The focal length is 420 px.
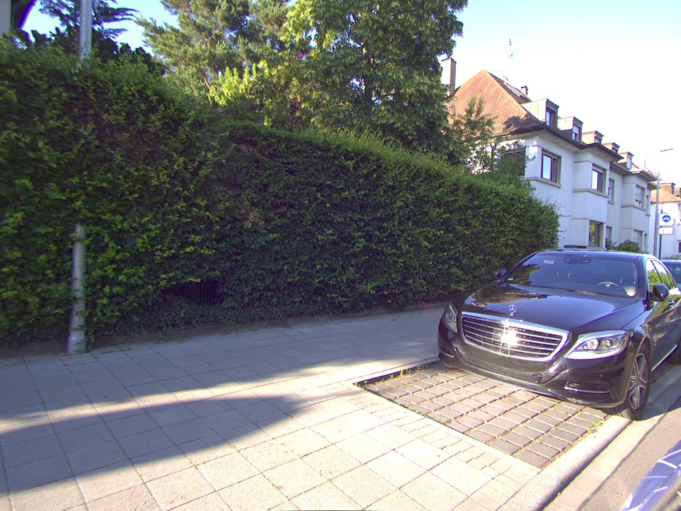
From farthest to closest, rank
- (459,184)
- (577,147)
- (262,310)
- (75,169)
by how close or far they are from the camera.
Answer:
(577,147), (459,184), (262,310), (75,169)

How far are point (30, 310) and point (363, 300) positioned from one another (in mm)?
5072

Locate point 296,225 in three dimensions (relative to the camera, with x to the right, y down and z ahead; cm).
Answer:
(-69, -45, 651)

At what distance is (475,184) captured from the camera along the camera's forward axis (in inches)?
394

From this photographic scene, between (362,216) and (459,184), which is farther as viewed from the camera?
(459,184)

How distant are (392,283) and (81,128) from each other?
18.3ft

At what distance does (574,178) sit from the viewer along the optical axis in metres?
23.0

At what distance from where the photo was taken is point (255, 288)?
6.27 metres

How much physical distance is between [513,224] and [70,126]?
1002cm

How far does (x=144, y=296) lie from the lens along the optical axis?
16.9 ft

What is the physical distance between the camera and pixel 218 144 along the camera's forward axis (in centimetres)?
565

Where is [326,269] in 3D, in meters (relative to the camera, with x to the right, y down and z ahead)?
(-0.23, 0.22, 7.06)

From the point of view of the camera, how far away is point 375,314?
312 inches

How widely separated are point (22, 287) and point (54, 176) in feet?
3.78

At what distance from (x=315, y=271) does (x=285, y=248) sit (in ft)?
2.19

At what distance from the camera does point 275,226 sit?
623 centimetres

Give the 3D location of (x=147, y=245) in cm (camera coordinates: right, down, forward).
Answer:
(-227, -11, 494)

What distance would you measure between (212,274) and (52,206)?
1955 mm

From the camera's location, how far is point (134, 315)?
509 cm

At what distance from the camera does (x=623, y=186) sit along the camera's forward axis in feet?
95.6

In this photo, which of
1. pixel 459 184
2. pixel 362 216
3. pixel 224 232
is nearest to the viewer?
pixel 224 232

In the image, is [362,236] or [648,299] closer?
[648,299]

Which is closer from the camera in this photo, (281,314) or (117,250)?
(117,250)
